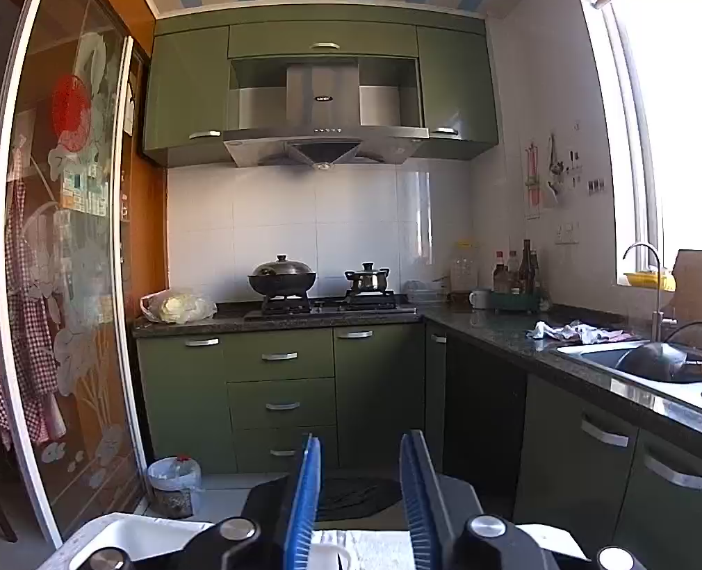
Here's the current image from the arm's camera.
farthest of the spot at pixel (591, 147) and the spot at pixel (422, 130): The spot at pixel (422, 130).
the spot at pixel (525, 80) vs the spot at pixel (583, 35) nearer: The spot at pixel (583, 35).
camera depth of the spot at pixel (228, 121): 1.90 metres.
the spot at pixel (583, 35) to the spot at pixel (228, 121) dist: 1.62 metres.
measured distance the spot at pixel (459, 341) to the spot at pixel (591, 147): 0.93 metres.
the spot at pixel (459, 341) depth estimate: 1.41 metres.
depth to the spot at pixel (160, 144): 1.85 metres.
